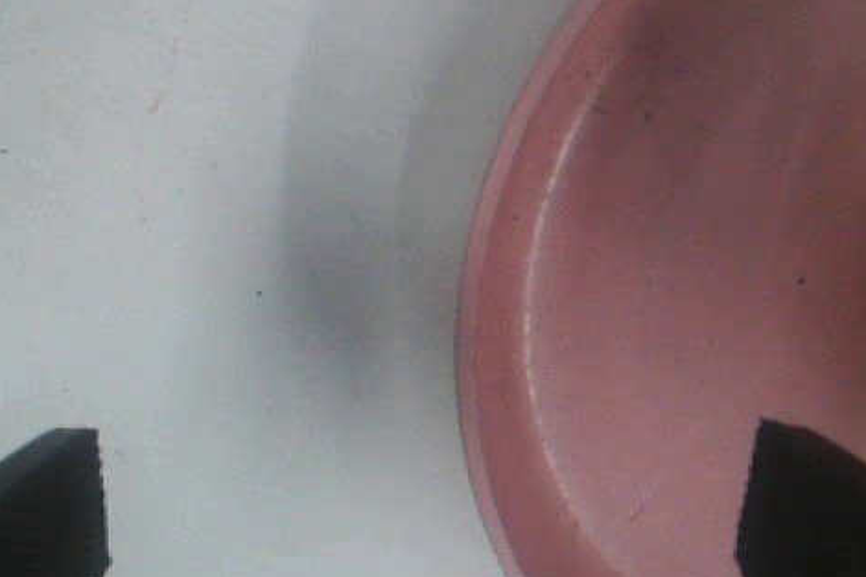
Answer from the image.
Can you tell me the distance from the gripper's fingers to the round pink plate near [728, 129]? Looks like 4.2 in.
